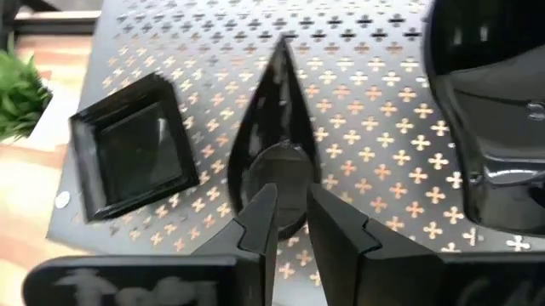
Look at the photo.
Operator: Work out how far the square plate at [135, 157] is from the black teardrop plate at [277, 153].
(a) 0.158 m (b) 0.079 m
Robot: b
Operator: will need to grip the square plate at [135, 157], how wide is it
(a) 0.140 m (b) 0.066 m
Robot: b
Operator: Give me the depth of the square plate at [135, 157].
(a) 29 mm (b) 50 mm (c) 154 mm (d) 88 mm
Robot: c
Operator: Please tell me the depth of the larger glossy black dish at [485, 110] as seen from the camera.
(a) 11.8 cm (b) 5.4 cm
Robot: a
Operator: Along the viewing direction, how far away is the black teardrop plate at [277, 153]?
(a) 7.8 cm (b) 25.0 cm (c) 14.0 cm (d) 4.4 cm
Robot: c
